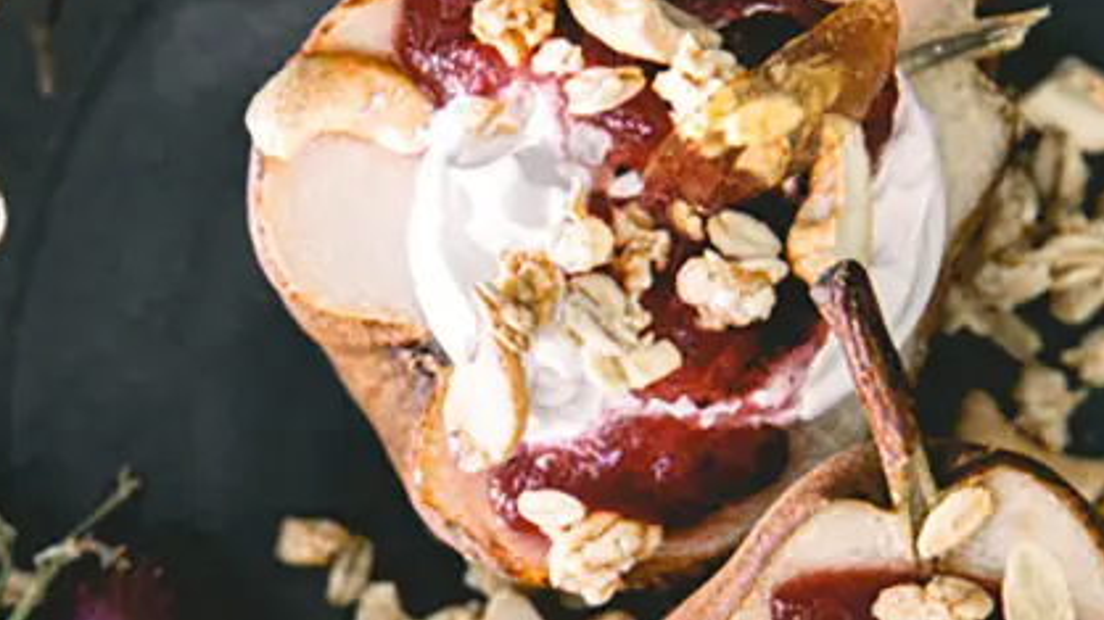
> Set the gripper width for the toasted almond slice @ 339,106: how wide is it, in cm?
0.9 cm
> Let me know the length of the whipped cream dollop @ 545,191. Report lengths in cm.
5.8 cm
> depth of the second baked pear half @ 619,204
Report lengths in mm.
354 mm
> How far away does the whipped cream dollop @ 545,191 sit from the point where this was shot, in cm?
35.6 cm
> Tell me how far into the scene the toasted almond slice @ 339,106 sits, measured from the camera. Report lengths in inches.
14.6 in
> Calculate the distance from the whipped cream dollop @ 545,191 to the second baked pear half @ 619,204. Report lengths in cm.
0.8 cm
